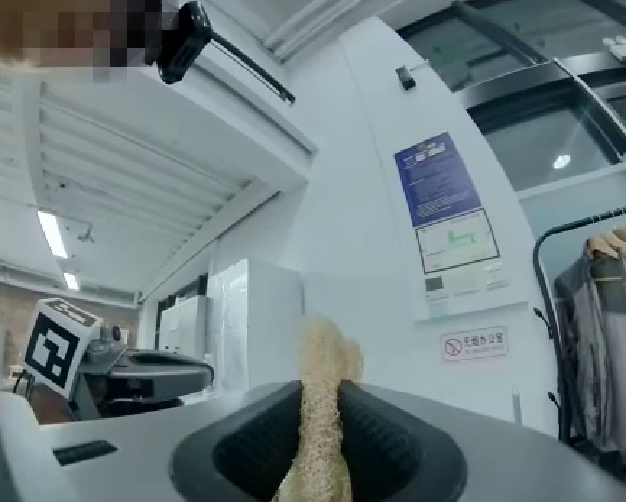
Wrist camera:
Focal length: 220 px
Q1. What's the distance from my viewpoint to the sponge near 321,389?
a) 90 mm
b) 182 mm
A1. a) 90 mm

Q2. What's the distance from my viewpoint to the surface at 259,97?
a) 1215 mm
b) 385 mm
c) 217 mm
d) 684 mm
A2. a) 1215 mm

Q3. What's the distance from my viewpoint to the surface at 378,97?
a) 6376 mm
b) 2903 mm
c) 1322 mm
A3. c) 1322 mm

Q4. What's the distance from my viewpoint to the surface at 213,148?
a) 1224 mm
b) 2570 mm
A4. a) 1224 mm

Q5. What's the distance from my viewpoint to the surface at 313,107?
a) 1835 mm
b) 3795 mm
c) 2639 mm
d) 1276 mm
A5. a) 1835 mm

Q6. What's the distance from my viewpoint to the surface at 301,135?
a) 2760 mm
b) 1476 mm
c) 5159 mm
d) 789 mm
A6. b) 1476 mm

